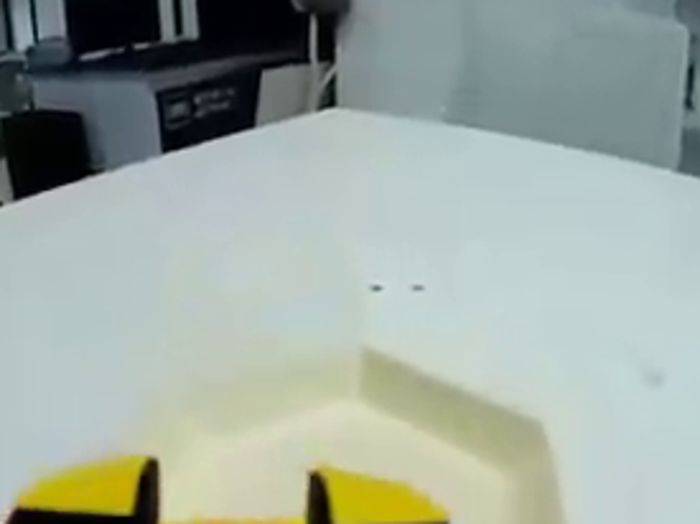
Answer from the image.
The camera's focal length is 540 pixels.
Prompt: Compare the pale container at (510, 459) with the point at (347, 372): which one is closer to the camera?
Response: the pale container at (510, 459)

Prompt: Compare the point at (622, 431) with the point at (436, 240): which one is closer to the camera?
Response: the point at (622, 431)

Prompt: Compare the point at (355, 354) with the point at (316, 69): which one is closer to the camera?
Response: the point at (355, 354)

